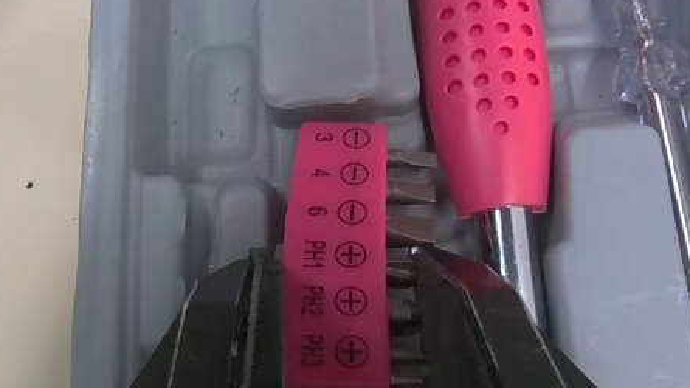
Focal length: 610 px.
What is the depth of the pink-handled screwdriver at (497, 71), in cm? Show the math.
Physical size: about 2.1 cm
Edges: (425, 83), (548, 64)
Size in the image = sqrt((548 - 425)^2 + (83 - 64)^2) = 124 px
Depth = focal length * physical size / size in the image = 610 * 2.1 / 124 = 10.3 cm
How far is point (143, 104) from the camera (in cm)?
11.5
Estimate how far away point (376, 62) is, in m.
0.108
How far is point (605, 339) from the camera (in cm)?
9.7
